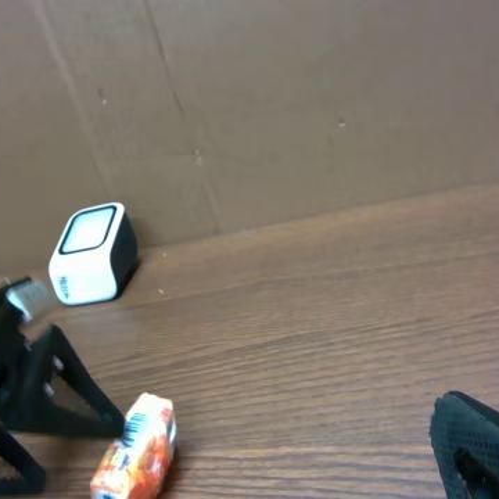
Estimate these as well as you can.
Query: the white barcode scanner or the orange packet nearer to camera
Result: The orange packet.
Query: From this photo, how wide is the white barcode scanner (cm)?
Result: 12 centimetres.
